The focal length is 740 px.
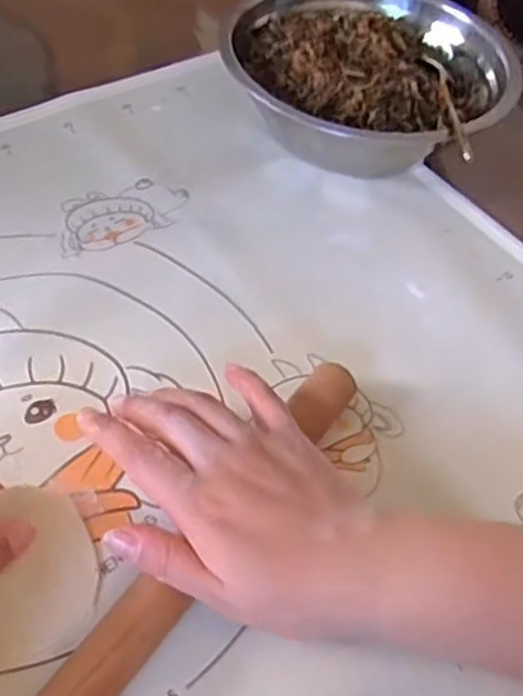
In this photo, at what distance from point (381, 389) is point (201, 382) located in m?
0.10

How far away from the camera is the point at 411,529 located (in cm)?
30.4

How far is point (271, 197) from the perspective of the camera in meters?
0.50

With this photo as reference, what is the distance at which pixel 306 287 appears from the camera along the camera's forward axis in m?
0.46

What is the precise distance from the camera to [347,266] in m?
0.47

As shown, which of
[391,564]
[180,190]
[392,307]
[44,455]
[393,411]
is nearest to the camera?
[391,564]

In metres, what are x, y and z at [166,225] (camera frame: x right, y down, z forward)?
(-0.062, -0.080, 0.474)

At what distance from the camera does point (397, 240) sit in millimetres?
490

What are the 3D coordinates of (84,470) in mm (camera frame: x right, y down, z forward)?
(-89, 62, 370)

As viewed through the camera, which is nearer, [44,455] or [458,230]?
[44,455]

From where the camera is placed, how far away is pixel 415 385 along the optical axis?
0.42m

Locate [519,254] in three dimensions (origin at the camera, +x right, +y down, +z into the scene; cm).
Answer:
(17.1, -6.2, 49.2)

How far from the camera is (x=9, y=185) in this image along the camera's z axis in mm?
494

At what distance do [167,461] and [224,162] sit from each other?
0.876 ft

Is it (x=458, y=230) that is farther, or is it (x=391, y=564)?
(x=458, y=230)

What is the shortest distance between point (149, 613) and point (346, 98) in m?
0.35

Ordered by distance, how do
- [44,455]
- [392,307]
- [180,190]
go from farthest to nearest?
[180,190] > [392,307] > [44,455]

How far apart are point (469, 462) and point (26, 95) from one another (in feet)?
1.40

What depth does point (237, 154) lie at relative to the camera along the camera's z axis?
522 millimetres

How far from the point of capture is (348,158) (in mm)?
514

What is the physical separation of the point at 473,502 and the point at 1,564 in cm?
22.7

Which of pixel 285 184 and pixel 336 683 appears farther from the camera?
pixel 285 184

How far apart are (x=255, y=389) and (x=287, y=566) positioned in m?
0.09
